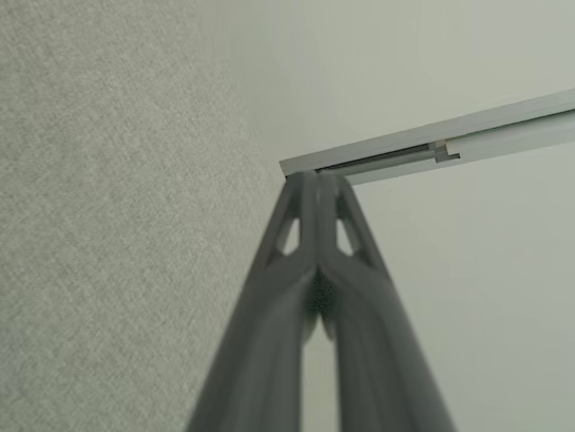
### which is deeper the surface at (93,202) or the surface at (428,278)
surface at (428,278)

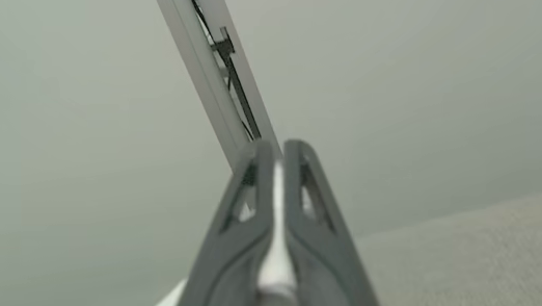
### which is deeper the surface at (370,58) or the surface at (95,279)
surface at (95,279)

